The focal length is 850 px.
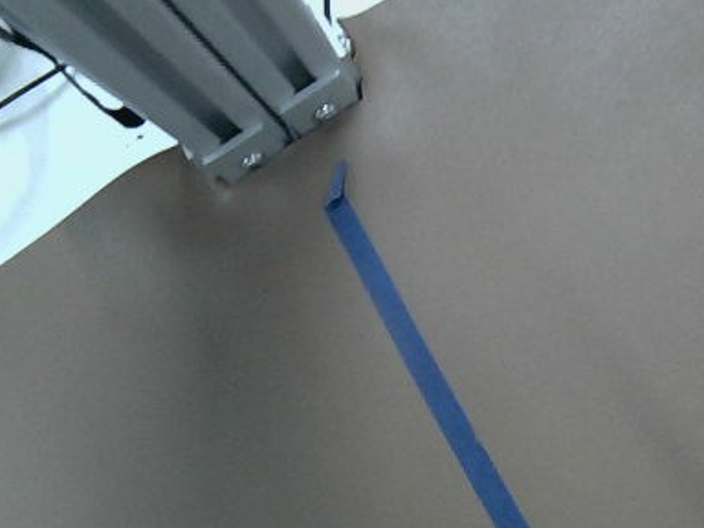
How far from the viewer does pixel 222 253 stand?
0.31m

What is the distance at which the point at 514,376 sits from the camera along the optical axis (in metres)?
0.27

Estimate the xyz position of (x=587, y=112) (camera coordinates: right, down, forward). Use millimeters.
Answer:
(79, -51, 284)

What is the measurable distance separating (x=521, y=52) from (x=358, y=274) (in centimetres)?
9.6

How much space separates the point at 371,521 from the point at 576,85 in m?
0.16

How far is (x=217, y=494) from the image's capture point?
11.43 inches

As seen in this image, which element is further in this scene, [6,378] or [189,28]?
[6,378]

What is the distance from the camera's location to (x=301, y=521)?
27.8 centimetres

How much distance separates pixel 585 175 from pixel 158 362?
16.4cm

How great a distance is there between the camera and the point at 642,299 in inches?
10.30

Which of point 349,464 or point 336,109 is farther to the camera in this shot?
point 336,109

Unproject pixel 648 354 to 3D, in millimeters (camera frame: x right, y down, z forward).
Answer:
(92, 28, 256)

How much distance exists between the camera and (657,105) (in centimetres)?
27.7

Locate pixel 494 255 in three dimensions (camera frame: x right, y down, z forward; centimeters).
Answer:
(4.8, -0.3, 28.1)

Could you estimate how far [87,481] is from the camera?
308mm

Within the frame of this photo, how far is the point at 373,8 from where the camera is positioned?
31.9 centimetres

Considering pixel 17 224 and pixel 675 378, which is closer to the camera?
pixel 675 378

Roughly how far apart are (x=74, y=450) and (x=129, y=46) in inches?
5.77

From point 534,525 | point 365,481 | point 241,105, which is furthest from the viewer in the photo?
point 241,105

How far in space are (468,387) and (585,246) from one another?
60mm

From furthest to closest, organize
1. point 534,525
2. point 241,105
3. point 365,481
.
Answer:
point 241,105, point 365,481, point 534,525

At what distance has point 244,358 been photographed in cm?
30.0

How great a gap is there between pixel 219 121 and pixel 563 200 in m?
0.12
